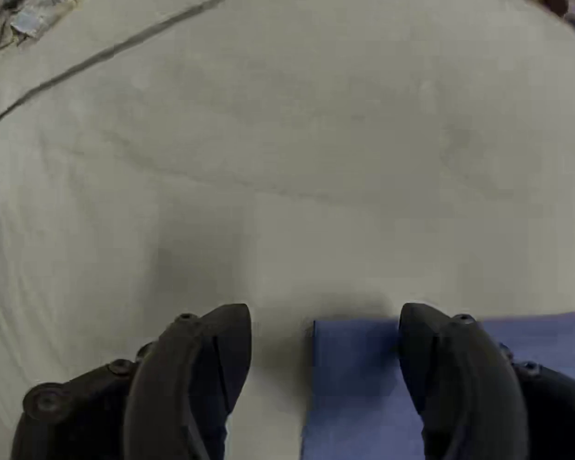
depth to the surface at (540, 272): 11.9 cm.
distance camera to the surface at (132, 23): 18.5 cm.
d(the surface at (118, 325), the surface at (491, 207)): 22.6 cm.
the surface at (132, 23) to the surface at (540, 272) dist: 41.6 cm.
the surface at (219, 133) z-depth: 14.6 cm.
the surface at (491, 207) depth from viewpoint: 13.3 cm.
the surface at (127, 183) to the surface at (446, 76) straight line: 25.0 cm.
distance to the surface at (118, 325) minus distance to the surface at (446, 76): -4.9 cm.
